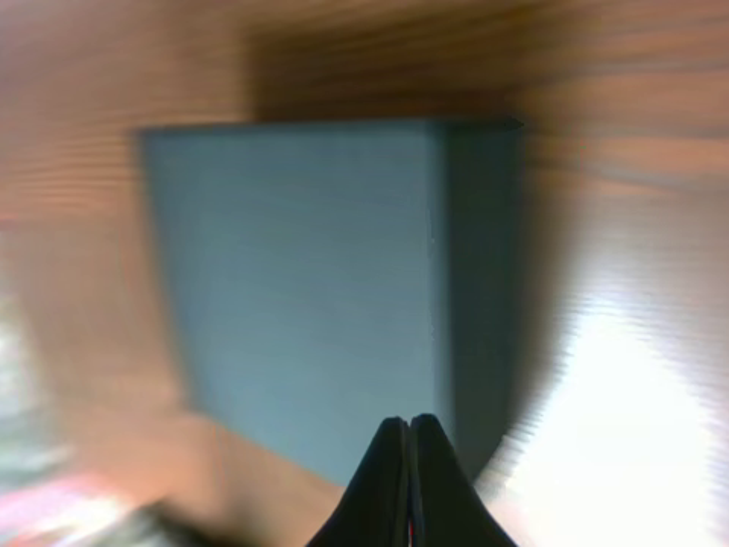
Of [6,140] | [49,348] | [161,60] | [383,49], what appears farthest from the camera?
[49,348]

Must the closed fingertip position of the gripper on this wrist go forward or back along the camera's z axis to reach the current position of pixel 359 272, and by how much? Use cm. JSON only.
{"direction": "forward", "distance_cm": 11.4}

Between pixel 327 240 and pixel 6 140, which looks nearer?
pixel 327 240

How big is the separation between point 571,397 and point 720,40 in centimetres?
17.1

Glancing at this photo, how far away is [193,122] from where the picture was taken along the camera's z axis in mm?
382

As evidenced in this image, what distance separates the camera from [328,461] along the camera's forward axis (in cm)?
26.3

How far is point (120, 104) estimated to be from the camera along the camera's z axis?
43.7 cm

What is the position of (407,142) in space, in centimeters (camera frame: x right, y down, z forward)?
(1.6, -4.7, 17.7)

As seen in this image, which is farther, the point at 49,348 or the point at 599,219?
the point at 49,348

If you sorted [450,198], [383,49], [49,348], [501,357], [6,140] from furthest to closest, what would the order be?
[49,348] → [6,140] → [383,49] → [501,357] → [450,198]

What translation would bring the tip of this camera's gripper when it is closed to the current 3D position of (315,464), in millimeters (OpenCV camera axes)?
(-34, 70, 178)

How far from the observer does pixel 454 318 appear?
0.641 feet

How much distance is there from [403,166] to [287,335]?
0.375 ft

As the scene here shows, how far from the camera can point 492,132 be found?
7.98 inches

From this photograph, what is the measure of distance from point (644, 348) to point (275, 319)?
17.9cm

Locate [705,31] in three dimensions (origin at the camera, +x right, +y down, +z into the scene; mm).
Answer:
(128, -91, 173)

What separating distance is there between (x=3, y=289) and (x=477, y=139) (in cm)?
84.9

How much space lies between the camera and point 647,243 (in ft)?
0.675

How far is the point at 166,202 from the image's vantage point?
28.9cm

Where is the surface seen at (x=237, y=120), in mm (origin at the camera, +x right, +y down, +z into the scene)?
(-87, -106, 349)

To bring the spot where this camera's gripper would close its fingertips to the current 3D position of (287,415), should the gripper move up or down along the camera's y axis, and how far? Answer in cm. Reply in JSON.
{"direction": "down", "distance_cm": 4.4}

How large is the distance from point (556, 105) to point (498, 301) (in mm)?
92

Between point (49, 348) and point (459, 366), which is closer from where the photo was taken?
point (459, 366)

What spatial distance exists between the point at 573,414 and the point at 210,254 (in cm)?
21.2

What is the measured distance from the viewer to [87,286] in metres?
0.592

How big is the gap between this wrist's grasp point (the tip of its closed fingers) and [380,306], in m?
0.114

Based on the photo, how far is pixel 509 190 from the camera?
0.725 ft
